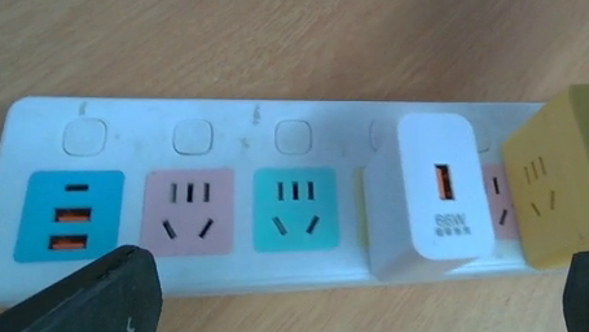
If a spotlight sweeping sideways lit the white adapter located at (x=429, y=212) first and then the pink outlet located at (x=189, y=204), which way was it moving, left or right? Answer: left
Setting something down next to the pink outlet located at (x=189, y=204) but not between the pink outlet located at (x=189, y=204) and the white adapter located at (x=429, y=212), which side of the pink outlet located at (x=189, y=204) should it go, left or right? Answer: left
